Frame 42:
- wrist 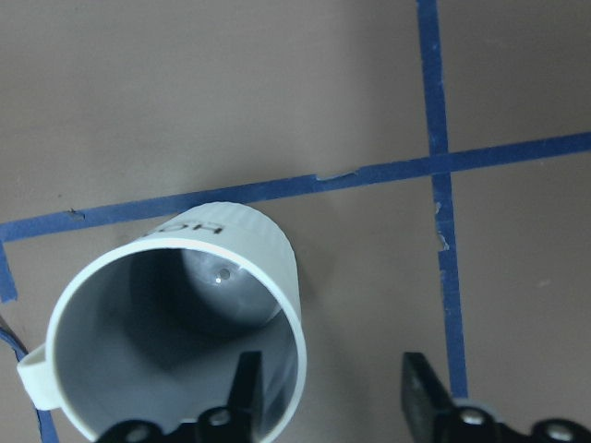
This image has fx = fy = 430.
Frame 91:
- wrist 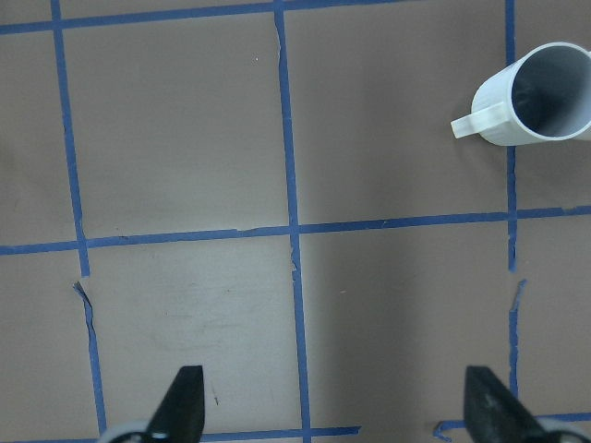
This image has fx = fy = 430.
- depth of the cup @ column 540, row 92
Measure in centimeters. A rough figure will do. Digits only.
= 45
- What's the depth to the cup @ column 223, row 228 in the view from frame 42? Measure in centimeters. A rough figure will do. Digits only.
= 16
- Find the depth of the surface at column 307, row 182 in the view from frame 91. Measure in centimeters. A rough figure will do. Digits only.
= 47
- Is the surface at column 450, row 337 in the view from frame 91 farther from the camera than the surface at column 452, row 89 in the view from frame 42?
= yes
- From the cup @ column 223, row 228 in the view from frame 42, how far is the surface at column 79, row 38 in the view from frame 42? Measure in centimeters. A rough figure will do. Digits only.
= 13
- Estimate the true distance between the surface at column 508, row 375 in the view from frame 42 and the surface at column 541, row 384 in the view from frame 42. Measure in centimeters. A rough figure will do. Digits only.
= 2
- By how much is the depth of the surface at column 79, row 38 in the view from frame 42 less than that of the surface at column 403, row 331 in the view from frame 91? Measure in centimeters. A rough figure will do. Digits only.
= 28
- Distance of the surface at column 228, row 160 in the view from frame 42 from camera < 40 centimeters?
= yes
